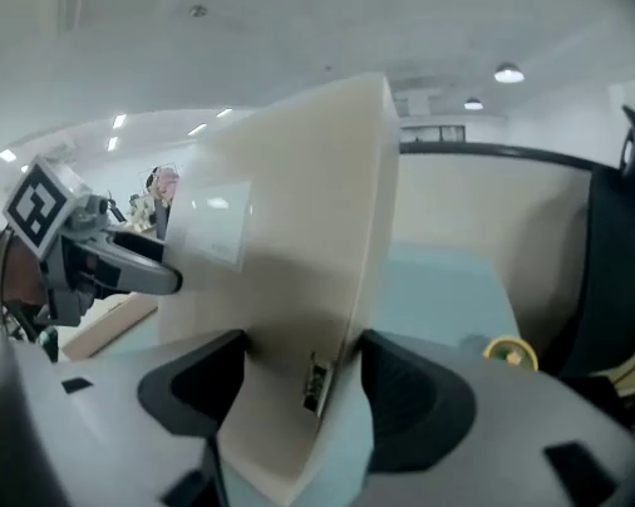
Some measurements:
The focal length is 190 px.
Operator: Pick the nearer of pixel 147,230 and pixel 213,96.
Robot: pixel 147,230
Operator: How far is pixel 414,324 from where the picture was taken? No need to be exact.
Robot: 12 in
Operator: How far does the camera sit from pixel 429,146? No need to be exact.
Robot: 16 in
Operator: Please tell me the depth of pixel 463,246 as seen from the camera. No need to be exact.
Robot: 18 in
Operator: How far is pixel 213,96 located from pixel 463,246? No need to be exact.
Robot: 144 in
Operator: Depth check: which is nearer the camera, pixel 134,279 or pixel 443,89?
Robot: pixel 134,279
